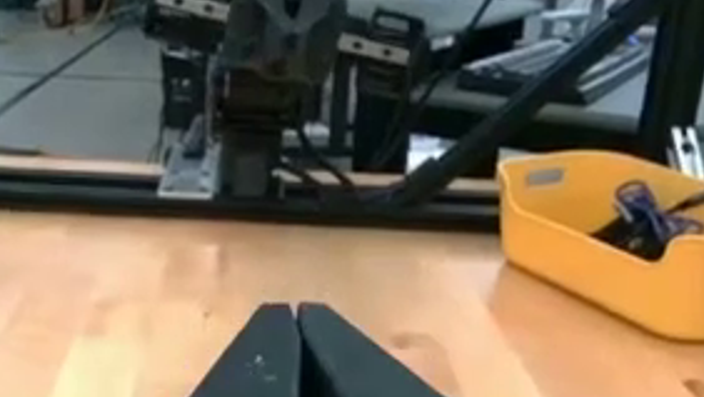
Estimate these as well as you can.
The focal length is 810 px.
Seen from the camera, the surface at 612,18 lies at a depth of 72.4 centimetres.
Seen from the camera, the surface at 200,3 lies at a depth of 52.8 centimetres.
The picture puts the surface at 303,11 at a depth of 51.3 centimetres.
